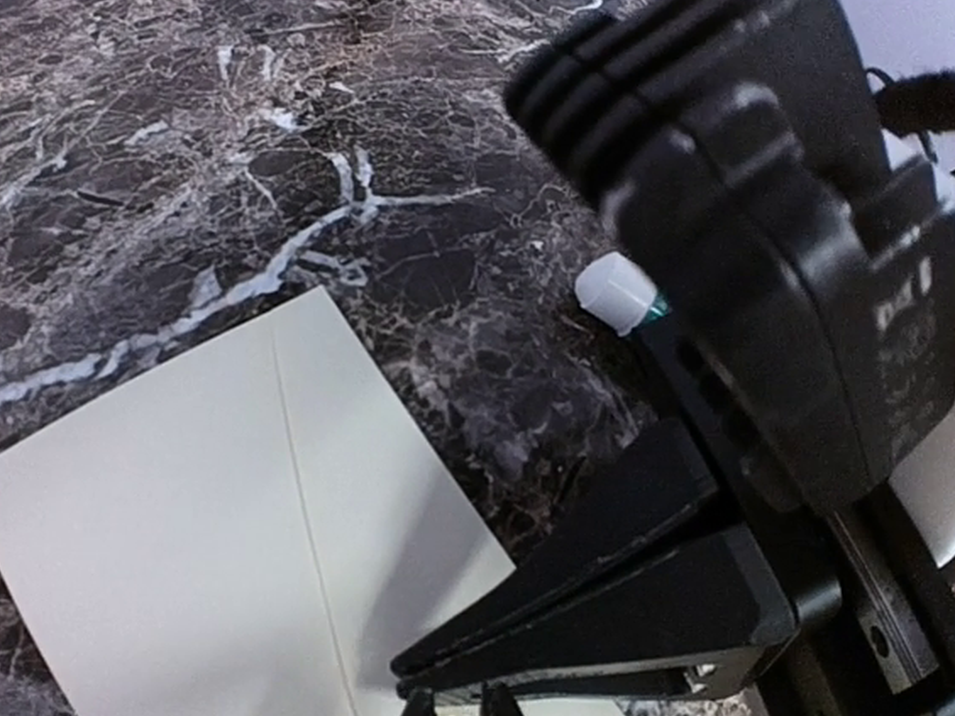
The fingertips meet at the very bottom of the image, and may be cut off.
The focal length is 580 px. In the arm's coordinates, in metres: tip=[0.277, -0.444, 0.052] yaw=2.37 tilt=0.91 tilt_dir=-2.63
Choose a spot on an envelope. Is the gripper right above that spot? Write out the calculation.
Envelope: at (222, 542)
Going straight down, the gripper lands at: (406, 694)
Error right in the picture ≈ -0.044 m
Error up in the picture ≈ 0.034 m
Picture right, in the arm's axes = (cos(yaw), sin(yaw)) = (cos(2.37), sin(2.37)) = (-0.717, 0.697)
Picture up, in the arm's axes = (-sin(yaw), cos(yaw)) = (-0.697, -0.717)
Move = error right × picture right + error up × picture up = -0.044 × (-0.717, 0.697) + 0.034 × (-0.697, -0.717) = (0.008, -0.055) m
Target = tip + move = (0.277, -0.444) + (0.008, -0.055) = (0.285, -0.499) m
Distance to move = √(0.008² + (-0.055)²) = 0.056 m
Lined up (within 0.02 m)? 0.056 ≥ 0.02, so no
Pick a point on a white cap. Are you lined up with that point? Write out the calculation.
White cap: at (615, 291)
Going straight down, the gripper lands at: (406, 694)
Error right in the picture ≈ 0.060 m
Error up in the picture ≈ 0.113 m
Picture right, in the arm's axes = (cos(yaw), sin(yaw)) = (cos(2.37), sin(2.37)) = (-0.717, 0.697)
Picture up, in the arm's axes = (-sin(yaw), cos(yaw)) = (-0.697, -0.717)
Move = error right × picture right + error up × picture up = 0.060 × (-0.717, 0.697) + 0.113 × (-0.697, -0.717) = (-0.122, -0.039) m
Target = tip + move = (0.277, -0.444) + (-0.122, -0.039) = (0.155, -0.483) m
Distance to move = √((-0.122)² + (-0.039)²) = 0.128 m
Lined up (within 0.02 m)? 0.128 ≥ 0.02, so no
